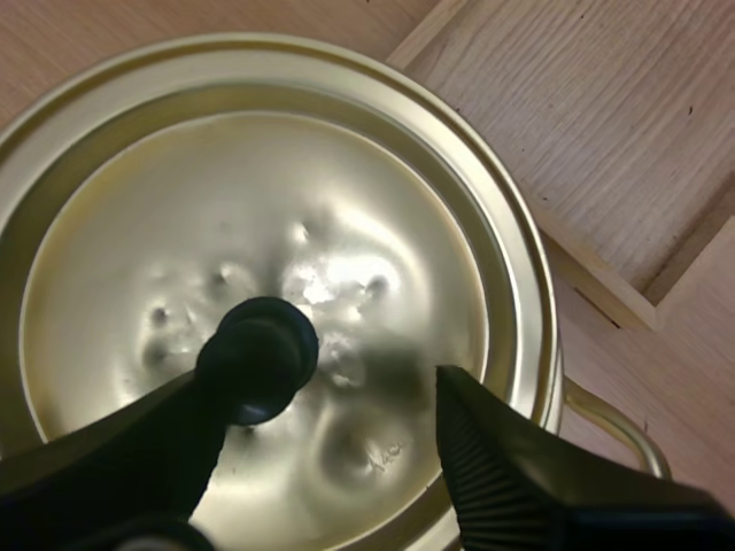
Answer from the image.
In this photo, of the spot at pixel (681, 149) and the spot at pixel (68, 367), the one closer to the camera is the spot at pixel (68, 367).
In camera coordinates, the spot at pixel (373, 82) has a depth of 4.9 inches.
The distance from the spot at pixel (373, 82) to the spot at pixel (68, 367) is 4.9 inches.
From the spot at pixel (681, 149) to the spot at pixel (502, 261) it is 5.3 inches.
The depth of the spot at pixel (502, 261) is 5.4 inches.
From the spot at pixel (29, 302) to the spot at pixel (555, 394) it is 6.3 inches.
